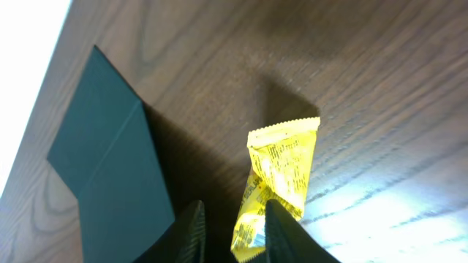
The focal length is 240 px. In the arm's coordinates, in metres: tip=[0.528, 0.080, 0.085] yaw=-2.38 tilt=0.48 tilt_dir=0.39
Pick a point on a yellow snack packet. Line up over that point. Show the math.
Yellow snack packet: at (281, 142)
Spot straight below the gripper: (274, 164)
Offset right in the picture ≈ 0.003 m
Offset up in the picture ≈ 0.013 m
Picture right, in the arm's axes = (cos(yaw), sin(yaw)) = (cos(-2.38), sin(-2.38)) = (-0.724, -0.690)
Picture up, in the arm's axes = (-sin(yaw), cos(yaw)) = (0.690, -0.724)
Move = offset right × picture right + offset up × picture up = 0.003 × (-0.724, -0.690) + 0.013 × (0.690, -0.724) = (0.007, -0.011) m
Goal = tip + move = (0.528, 0.080) + (0.007, -0.011) = (0.535, 0.069) m
Length of the move = √(0.007² + (-0.011)²) = 0.013 m
Lined up before the move (within 0.02 m)? 0.013 < 0.02, so yes
